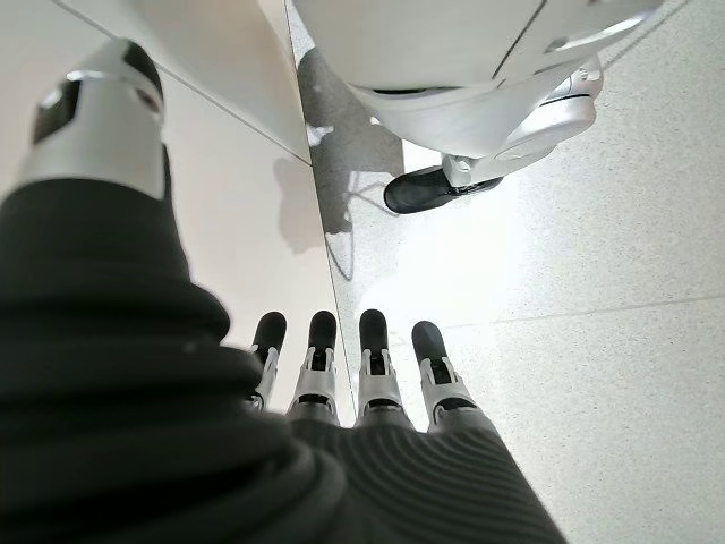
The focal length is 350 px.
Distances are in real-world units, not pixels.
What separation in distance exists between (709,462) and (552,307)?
323 mm

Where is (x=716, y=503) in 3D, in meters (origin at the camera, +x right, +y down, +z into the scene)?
(0.567, 0.382, 0.540)

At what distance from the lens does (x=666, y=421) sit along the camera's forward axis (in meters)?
0.540

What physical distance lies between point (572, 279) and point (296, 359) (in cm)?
44.0

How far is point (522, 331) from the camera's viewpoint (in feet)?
1.825

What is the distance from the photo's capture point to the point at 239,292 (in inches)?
9.73

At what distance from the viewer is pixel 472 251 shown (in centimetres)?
55.4

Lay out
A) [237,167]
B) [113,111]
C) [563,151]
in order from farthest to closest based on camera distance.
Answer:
[563,151], [237,167], [113,111]

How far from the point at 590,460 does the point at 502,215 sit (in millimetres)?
402

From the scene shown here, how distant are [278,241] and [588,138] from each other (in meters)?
0.470

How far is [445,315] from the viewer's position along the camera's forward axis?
571 mm

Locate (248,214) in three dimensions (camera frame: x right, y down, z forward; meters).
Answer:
(-0.072, -0.028, 0.281)

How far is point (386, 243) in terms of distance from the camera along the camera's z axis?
0.573 meters

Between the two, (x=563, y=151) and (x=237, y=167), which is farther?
(x=563, y=151)

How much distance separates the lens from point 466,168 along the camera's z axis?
33.0 cm

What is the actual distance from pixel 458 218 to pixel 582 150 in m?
0.188

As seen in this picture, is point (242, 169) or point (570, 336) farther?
point (570, 336)

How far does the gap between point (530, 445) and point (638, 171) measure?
438 mm

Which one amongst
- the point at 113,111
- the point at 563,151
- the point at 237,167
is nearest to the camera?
the point at 113,111

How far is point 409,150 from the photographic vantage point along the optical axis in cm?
55.5

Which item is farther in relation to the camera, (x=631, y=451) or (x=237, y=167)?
(x=631, y=451)

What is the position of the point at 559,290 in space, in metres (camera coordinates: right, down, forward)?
(0.328, 0.060, 0.542)

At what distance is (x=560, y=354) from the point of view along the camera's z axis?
55.2cm
